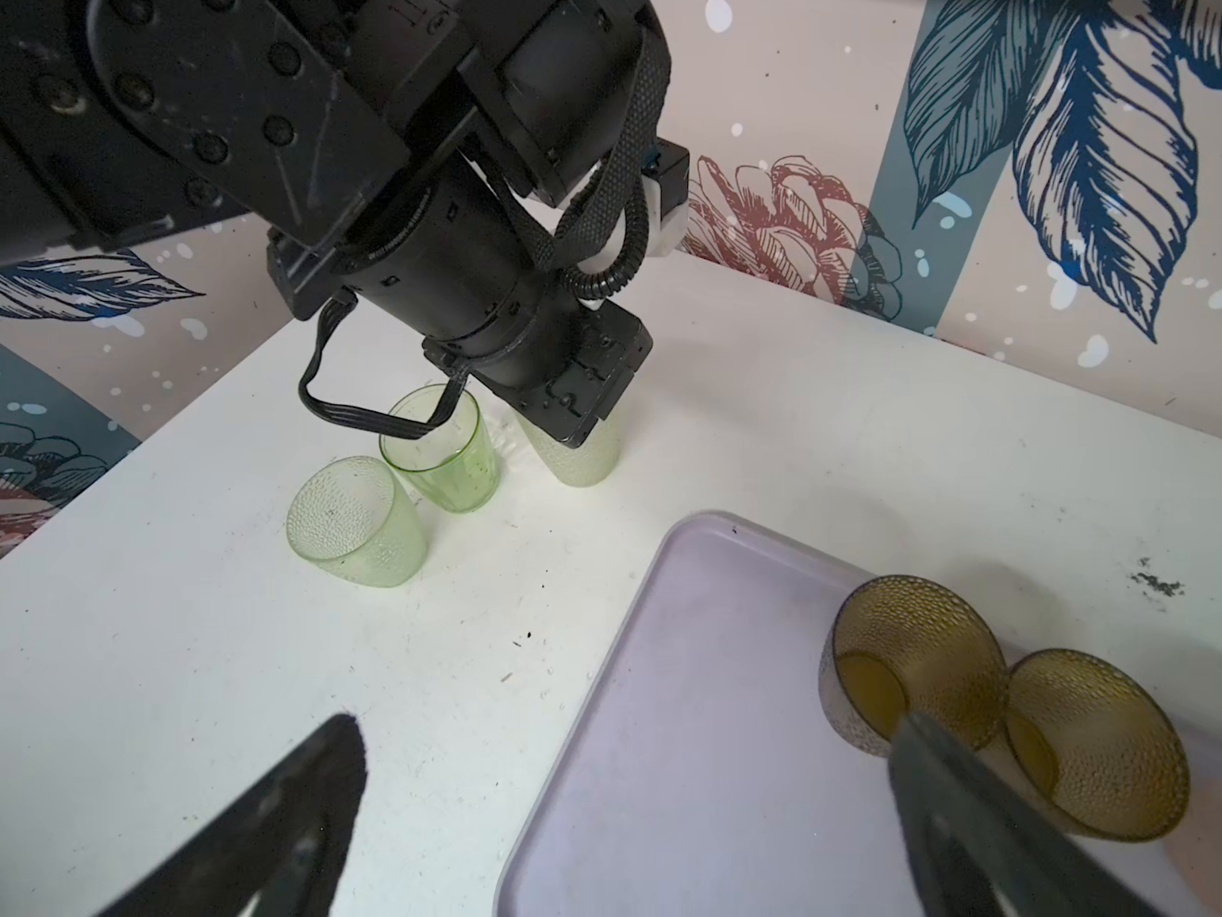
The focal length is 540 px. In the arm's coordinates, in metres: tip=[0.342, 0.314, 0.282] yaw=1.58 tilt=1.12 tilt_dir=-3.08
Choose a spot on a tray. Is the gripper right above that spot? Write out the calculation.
Tray: pixel (708, 806)
Spot straight below the gripper: (676, 824)
Error right in the image ≈ 0.019 m
Error up in the image ≈ 0.007 m
Image right, in the arm's axes = (cos(yaw), sin(yaw)) = (cos(1.58), sin(1.58)) = (-0.009, 1.000)
Image up, in the arm's axes = (-sin(yaw), cos(yaw)) = (-1.000, -0.009)
Move = error right × image right + error up × image up = 0.019 × (-0.009, 1.000) + 0.007 × (-1.000, -0.009) = (-0.007, 0.019) m
New position = tip + move = (0.342, 0.314) + (-0.007, 0.019) = (0.335, 0.333) m
Length of the move = √((-0.007)² + 0.019²) = 0.02025 m
Lined up (within 0.02 m)? 0.02025 ≥ 0.02, so no
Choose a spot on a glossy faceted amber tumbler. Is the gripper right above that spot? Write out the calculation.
Glossy faceted amber tumbler: pixel (914, 653)
Spot straight below the gripper: (676, 824)
Error right in the image ≈ 0.142 m
Error up in the image ≈ 0.071 m
Image right, in the arm's axes = (cos(yaw), sin(yaw)) = (cos(1.58), sin(1.58)) = (-0.009, 1.000)
Image up, in the arm's axes = (-sin(yaw), cos(yaw)) = (-1.000, -0.009)
Move = error right × image right + error up × image up = 0.142 × (-0.009, 1.000) + 0.071 × (-1.000, -0.009) = (-0.072, 0.141) m
New position = tip + move = (0.342, 0.314) + (-0.072, 0.141) = (0.270, 0.455) m
Length of the move = √((-0.072)² + 0.141²) = 0.158 m
Lined up (within 0.02 m)? 0.158 ≥ 0.02, so no
